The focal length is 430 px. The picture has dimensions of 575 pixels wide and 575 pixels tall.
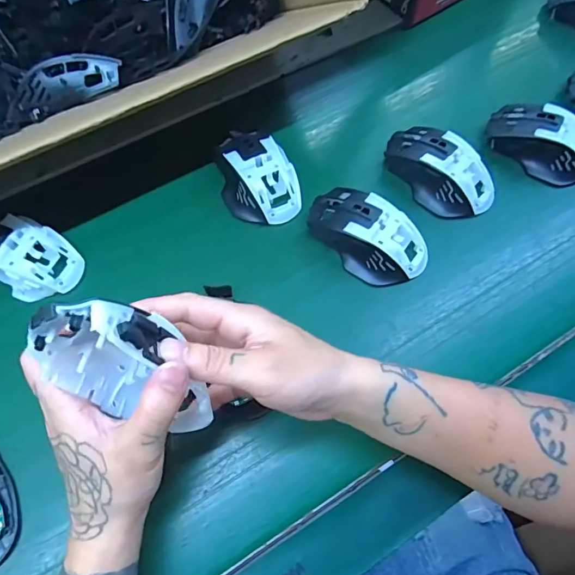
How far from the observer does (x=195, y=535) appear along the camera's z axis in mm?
302

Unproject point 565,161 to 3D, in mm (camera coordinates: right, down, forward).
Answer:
(272, -119, 457)

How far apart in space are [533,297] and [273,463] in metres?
0.283

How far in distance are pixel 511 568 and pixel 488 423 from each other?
27.2cm

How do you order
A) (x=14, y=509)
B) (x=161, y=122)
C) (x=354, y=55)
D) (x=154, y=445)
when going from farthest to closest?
(x=354, y=55) > (x=161, y=122) > (x=14, y=509) > (x=154, y=445)

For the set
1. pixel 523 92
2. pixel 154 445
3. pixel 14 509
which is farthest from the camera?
pixel 523 92

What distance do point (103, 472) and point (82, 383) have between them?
0.055 metres

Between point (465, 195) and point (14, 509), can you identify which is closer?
point (14, 509)

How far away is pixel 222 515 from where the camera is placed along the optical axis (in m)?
0.309

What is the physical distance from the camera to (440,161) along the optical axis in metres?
0.432

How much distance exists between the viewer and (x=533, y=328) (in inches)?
15.88

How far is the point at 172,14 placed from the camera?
0.415m

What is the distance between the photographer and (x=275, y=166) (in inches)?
16.73

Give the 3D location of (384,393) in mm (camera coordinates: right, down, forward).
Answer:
(60, 68, 265)

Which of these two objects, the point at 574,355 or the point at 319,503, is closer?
the point at 319,503

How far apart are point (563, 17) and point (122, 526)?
2.331ft

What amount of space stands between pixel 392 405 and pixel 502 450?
7.8 cm

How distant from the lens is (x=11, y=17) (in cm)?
38.5

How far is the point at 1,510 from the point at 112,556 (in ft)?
0.422

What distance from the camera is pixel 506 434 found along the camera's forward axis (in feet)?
0.901

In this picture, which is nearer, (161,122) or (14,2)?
(14,2)

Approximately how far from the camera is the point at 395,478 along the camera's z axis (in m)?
0.333

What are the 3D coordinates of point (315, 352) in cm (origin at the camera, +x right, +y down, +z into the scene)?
(1.6, 4.0, 25.4)
